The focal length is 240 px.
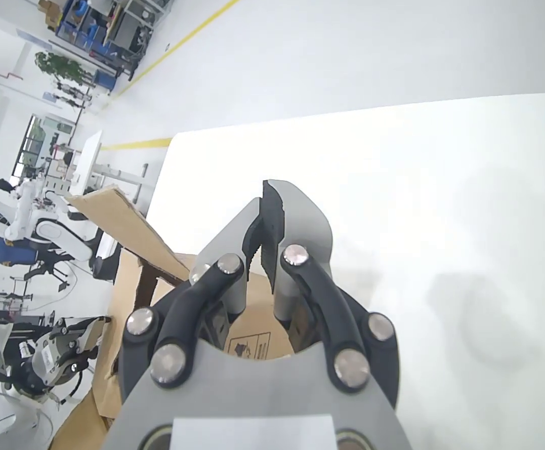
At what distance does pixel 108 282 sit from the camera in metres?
2.68

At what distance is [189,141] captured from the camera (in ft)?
2.20

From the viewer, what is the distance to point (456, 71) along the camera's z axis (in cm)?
76.0

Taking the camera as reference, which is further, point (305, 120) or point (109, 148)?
point (109, 148)

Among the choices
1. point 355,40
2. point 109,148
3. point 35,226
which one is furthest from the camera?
point 109,148

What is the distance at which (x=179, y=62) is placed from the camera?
264.7 centimetres

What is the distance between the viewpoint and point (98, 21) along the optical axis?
4.04 m

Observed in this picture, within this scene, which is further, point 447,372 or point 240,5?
point 240,5

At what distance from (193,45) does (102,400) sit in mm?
3190

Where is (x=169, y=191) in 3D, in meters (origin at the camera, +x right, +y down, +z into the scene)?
(-0.310, -0.097, 0.706)

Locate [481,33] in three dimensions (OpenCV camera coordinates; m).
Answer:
(0.715, -0.641, 0.713)

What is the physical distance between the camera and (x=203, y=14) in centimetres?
246.6

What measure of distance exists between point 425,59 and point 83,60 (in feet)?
22.04

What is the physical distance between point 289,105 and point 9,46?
701.8 centimetres

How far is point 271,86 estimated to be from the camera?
56.13 inches

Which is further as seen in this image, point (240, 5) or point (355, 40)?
point (240, 5)

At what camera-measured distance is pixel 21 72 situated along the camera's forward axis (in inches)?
175.59

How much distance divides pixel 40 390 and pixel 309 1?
1.95 m

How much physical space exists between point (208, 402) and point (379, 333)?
1.89 inches

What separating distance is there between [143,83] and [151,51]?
758mm

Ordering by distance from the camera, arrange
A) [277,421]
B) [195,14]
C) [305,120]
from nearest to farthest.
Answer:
[277,421] → [305,120] → [195,14]

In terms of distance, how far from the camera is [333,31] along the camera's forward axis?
1.15 metres

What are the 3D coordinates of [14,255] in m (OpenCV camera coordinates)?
(-3.552, 0.443, 3.105)
